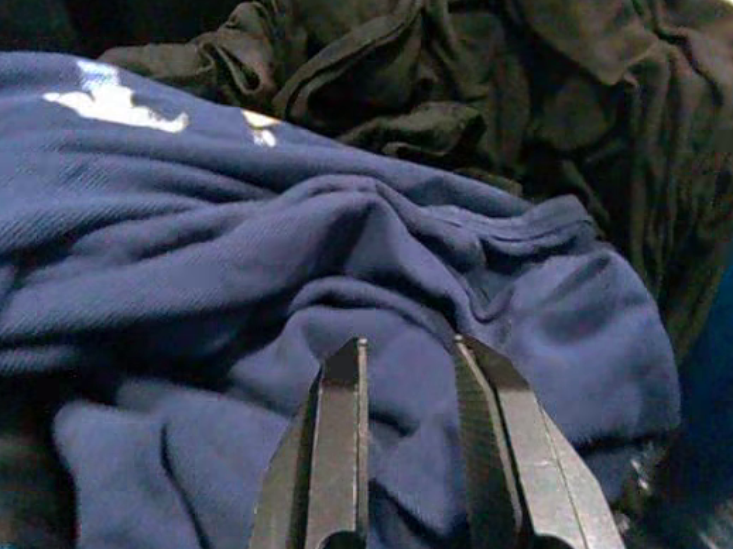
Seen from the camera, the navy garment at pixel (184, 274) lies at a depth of 138 mm.
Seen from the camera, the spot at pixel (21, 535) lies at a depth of 103 mm.
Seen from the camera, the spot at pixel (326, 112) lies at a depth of 218 mm.
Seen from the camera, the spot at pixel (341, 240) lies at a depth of 171 mm.
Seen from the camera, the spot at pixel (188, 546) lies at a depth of 110 mm.
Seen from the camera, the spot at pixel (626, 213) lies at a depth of 208 mm.
